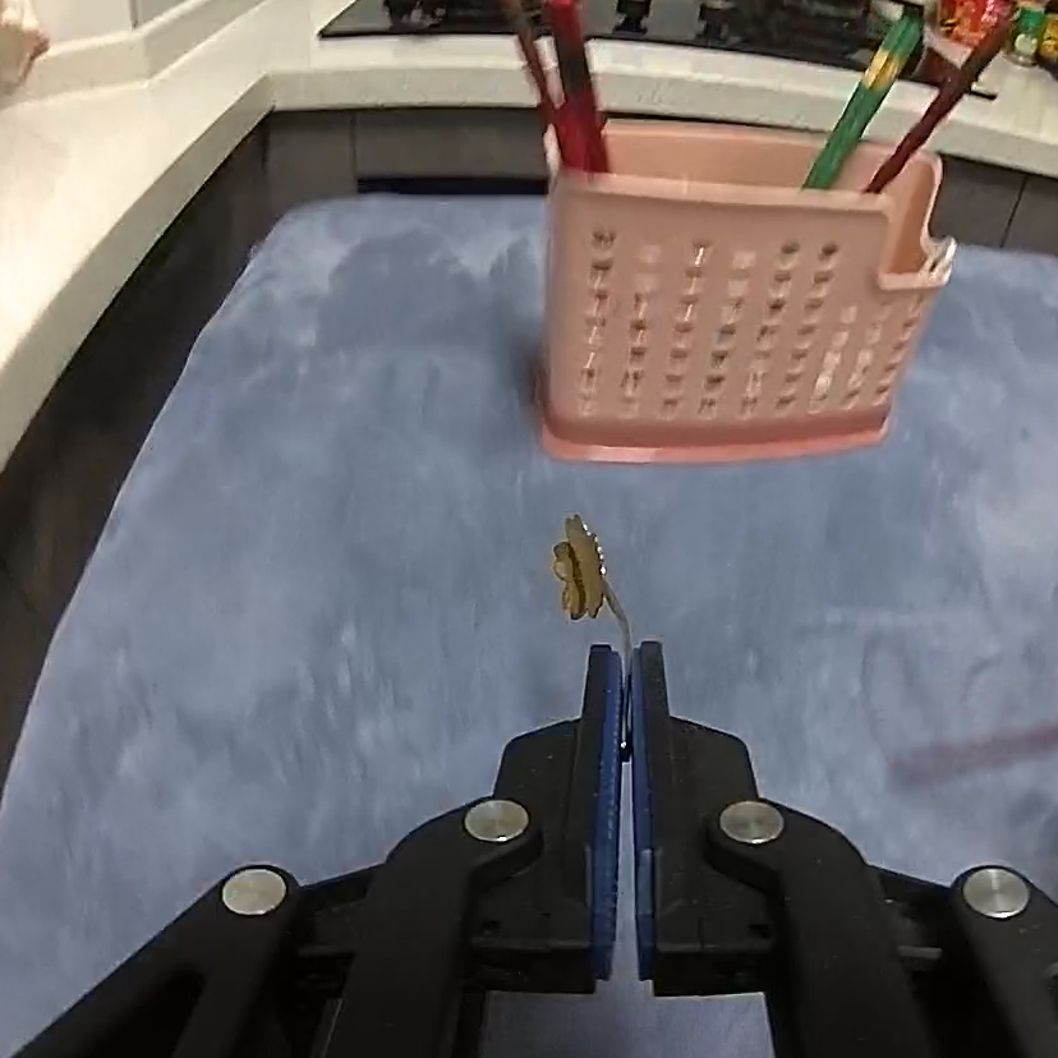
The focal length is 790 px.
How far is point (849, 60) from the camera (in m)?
0.773
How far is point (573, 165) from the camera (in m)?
0.283
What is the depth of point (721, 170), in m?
0.343
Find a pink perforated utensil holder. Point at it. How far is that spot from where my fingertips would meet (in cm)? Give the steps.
Where the fingertips would meet: at (623, 666), depth ≈ 13.1 cm
Pink perforated utensil holder: at (726, 314), depth ≈ 32.9 cm
Ahead = object depth − fingertip depth = 32.9 − 13.1 = 19.8 cm
Right of the fingertips ≈ 4.4 cm
Down from the fingertips ≈ -9.7 cm
Straight-line distance = √(ahead² + right² + down²) = √(19.8² + 4.4² + (-9.7)²) = 22.5 cm
